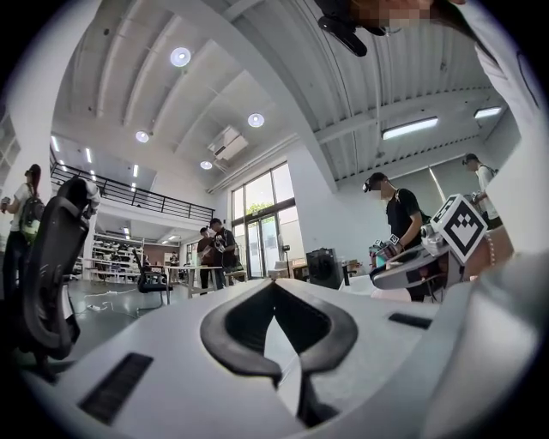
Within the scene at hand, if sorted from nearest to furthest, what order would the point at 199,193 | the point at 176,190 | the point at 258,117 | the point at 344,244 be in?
1. the point at 344,244
2. the point at 258,117
3. the point at 176,190
4. the point at 199,193

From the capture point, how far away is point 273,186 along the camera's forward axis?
5351 millimetres

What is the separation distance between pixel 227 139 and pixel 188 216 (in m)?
3.981

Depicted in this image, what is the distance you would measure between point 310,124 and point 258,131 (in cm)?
398.7

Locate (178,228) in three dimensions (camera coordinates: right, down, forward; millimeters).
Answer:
(-4376, 563, 5165)

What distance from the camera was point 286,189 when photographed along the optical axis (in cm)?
494.5

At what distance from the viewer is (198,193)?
6.236 m

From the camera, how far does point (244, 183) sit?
6440mm

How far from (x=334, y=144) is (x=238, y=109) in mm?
3891

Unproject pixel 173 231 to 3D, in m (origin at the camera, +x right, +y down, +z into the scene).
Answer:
(-4.951, 0.774, 5.438)

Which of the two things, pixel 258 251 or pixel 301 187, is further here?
pixel 258 251

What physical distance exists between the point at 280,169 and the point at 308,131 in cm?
380.6

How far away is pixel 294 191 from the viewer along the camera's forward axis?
14.213 ft

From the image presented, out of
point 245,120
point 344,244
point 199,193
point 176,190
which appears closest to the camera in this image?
point 344,244

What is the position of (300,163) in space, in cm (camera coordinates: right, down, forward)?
(97.1, -191.3, 439.1)

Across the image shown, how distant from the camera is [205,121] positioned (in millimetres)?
4123

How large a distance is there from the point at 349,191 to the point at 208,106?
557.6 centimetres

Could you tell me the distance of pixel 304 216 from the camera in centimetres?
393.3

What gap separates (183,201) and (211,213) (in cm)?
165.6

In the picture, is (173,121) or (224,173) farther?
(224,173)

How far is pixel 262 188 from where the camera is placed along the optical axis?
571.5 cm

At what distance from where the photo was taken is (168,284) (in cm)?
149.3

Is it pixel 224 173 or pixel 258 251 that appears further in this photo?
pixel 224 173
